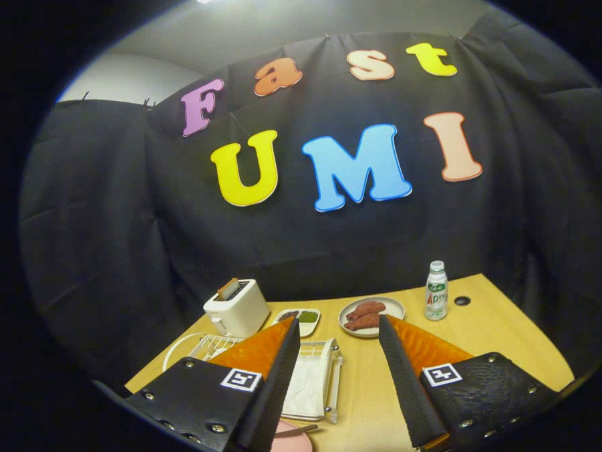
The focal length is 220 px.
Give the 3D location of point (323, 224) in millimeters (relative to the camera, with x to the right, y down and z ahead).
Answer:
(79, -4, 771)

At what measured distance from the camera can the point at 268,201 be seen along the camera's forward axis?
2.645 ft

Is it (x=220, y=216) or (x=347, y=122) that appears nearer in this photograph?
(x=347, y=122)

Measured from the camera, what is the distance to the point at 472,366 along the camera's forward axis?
0.162 feet

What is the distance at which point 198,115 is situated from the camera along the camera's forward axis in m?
0.82

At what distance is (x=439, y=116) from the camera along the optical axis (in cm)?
57.9

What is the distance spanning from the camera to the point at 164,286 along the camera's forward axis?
3.045 ft

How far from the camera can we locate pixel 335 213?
75.5 cm

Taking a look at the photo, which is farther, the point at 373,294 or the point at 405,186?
the point at 373,294

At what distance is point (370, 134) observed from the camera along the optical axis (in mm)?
672

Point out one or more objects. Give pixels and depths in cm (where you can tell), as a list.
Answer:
- white toaster [236,308]: 57.9 cm
- wooden table [493,331]: 30.0 cm
- white dish rack [319,378]
- small bottle [436,291]: 43.0 cm
- white wire basket [206,346]
- grey spoon handle [301,429]

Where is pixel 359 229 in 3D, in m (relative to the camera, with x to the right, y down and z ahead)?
(0.203, 0.014, 0.741)

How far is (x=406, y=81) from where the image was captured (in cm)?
58.5

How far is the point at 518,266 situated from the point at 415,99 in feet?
2.95

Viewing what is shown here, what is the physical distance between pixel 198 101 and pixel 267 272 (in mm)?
973

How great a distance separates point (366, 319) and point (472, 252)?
1.654ft

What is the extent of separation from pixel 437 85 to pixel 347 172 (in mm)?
565

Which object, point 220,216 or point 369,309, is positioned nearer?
point 369,309
